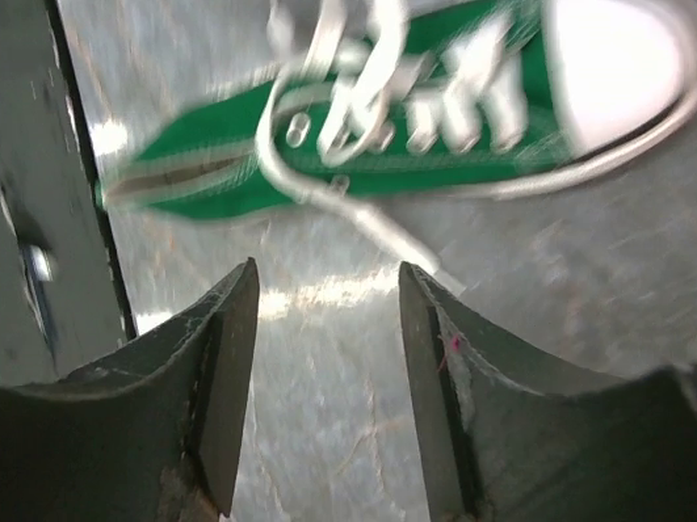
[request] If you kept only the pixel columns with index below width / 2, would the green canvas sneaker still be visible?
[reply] no
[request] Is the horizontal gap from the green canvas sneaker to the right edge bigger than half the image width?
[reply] no
